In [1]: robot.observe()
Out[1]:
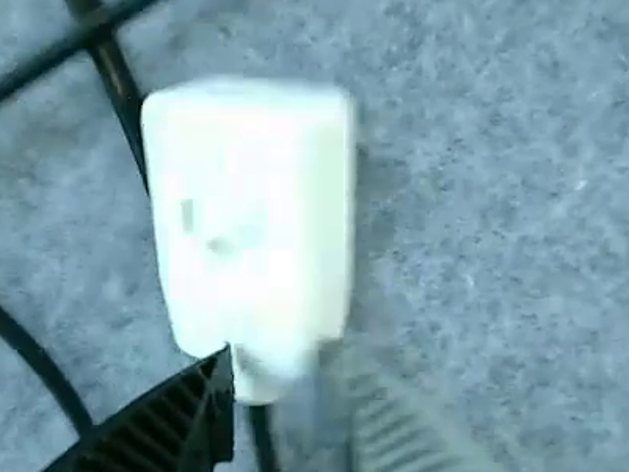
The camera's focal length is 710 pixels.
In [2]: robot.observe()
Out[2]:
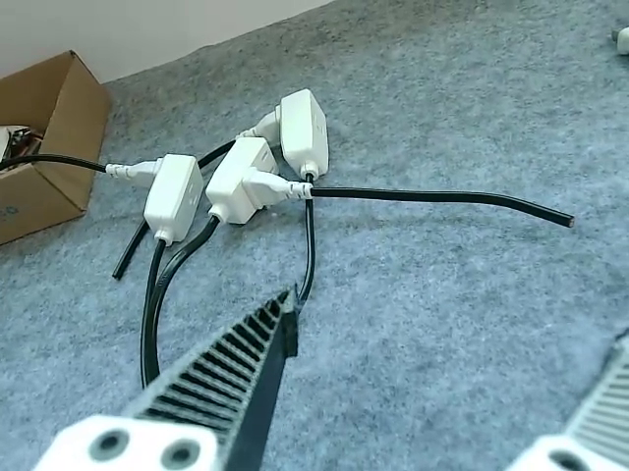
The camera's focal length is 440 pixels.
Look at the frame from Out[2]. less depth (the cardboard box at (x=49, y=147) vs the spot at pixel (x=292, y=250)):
The spot at pixel (x=292, y=250)
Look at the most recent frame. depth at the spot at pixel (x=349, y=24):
0.362 m
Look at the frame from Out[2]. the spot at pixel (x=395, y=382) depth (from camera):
0.182 m
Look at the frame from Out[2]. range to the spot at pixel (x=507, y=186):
0.224 m
